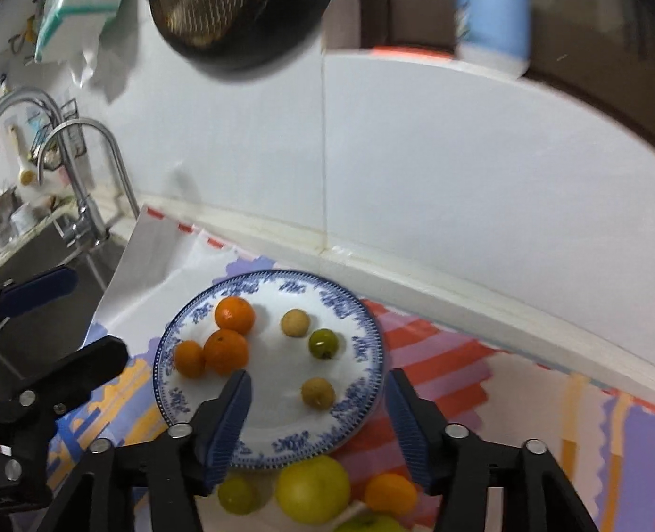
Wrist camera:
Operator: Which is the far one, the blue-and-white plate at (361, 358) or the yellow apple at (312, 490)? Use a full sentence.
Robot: In this photo, of the blue-and-white plate at (361, 358) and the yellow apple at (312, 490), the more distant one is the blue-and-white plate.
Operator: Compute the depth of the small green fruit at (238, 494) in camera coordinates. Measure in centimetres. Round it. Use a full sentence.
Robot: From the viewpoint of this photo, the small green fruit at (238, 494) is 14 centimetres away.
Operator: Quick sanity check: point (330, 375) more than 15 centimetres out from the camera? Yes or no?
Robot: Yes.
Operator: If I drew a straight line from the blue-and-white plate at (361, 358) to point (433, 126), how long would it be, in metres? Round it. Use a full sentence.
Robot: The vector from the blue-and-white plate at (361, 358) to point (433, 126) has a length of 0.20 metres.
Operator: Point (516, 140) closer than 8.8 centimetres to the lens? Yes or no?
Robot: No.
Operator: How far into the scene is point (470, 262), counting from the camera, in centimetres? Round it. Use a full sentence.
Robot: Point (470, 262) is at a depth of 24 centimetres.
